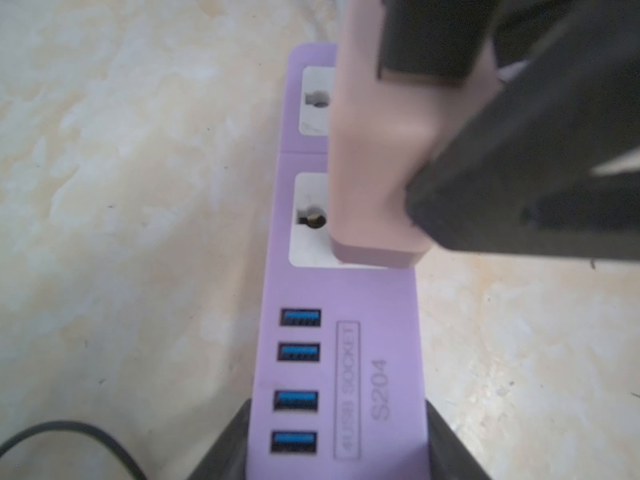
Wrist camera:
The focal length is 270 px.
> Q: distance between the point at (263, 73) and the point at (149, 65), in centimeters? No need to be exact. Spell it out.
Six centimetres.
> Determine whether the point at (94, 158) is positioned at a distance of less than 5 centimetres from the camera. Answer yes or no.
No.
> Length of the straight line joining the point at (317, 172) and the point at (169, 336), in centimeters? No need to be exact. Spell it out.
Eight centimetres.
